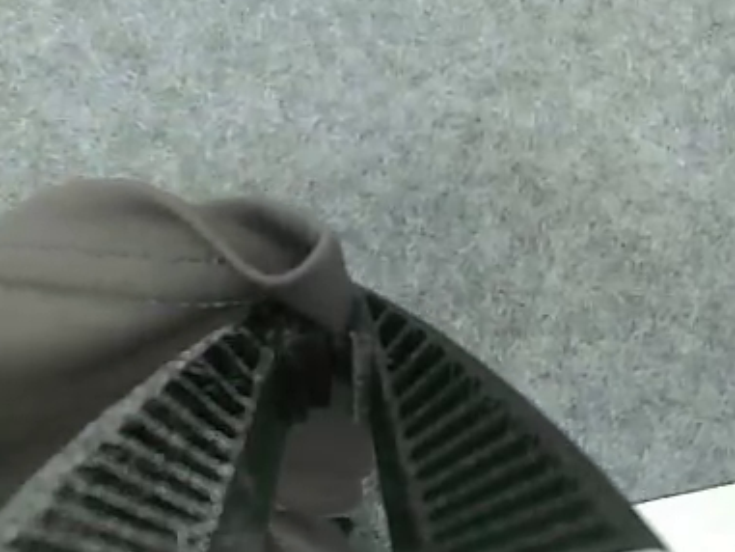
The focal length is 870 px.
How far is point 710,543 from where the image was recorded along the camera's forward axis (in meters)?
0.23

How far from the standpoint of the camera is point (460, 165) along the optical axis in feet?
0.75

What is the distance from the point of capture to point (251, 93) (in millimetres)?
224

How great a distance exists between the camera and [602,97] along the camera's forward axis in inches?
9.20

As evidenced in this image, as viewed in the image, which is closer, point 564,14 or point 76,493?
point 76,493

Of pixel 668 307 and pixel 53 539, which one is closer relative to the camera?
pixel 53 539

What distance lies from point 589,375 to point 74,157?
5.59 inches

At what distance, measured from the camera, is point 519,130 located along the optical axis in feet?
0.76

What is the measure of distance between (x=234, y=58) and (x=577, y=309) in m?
0.11

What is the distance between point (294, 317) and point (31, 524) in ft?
0.17

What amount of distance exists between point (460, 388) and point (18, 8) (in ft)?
0.55

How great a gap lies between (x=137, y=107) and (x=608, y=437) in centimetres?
14.7

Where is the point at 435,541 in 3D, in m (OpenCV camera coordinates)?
(0.007, 0.026, 0.090)

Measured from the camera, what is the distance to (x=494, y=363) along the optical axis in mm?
227

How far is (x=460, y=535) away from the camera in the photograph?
89 mm

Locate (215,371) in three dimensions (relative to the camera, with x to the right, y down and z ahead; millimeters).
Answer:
(-20, 12, 117)

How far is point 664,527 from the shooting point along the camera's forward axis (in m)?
0.23

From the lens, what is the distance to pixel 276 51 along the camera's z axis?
22.5 cm

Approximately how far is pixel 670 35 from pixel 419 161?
7.9 cm

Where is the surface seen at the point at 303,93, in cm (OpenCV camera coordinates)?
(-1.7, -4.8, 22.6)

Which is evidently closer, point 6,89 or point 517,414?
point 517,414
